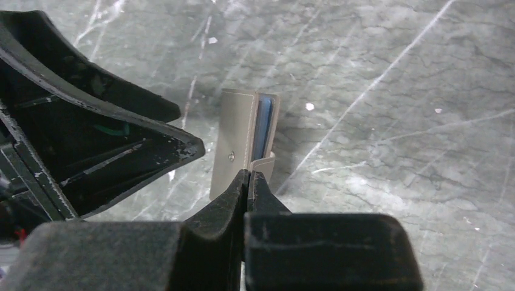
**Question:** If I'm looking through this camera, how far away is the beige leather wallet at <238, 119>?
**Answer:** Around 20 cm.

